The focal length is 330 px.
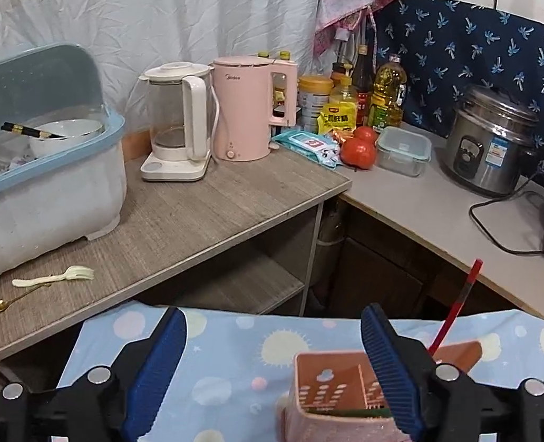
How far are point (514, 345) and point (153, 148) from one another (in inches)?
31.52

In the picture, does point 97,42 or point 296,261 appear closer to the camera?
point 97,42

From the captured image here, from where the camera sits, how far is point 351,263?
3.044ft

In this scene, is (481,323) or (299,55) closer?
(481,323)

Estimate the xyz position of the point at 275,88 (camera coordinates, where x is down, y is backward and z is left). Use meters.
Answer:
(-0.310, -0.716, -0.009)

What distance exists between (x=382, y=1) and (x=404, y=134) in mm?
566

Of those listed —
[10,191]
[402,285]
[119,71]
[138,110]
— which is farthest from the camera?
[402,285]

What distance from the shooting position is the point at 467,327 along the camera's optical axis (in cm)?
41.6

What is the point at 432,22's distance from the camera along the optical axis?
865mm

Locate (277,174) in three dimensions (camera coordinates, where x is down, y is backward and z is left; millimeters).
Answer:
(-102, -697, -12)

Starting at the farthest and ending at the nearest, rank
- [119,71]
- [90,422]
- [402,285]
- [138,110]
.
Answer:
[402,285] > [138,110] > [119,71] > [90,422]

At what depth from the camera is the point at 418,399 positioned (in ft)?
0.214

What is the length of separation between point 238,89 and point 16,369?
69.6 cm

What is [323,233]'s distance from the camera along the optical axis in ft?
3.031

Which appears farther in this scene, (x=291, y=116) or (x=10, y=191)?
(x=291, y=116)

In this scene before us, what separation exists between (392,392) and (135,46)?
0.750 metres

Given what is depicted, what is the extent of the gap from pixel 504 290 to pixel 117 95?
0.894m

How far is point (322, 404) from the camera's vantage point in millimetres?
319

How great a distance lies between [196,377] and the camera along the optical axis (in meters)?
0.359

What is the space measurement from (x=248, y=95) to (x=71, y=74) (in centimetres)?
36.6

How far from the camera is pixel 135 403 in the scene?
0.066m

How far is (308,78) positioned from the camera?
0.879 metres

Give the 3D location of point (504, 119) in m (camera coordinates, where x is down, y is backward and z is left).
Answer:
(-0.250, -0.619, -0.570)
